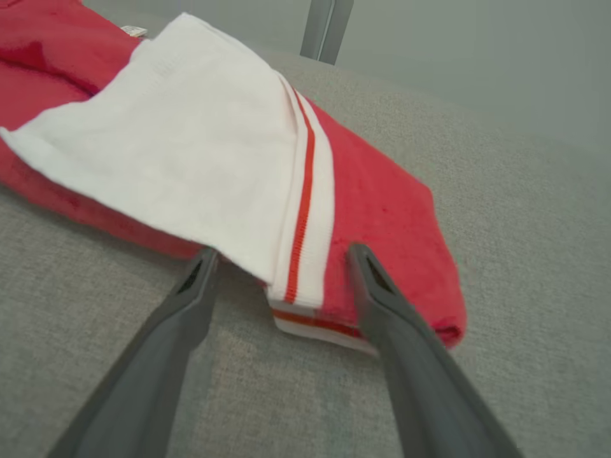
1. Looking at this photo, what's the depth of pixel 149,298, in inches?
4.8 in.
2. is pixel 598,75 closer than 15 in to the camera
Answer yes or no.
No.
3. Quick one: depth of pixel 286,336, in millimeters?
129 mm.
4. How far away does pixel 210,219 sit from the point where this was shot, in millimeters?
112 mm.
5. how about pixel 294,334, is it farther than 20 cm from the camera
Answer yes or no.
No.
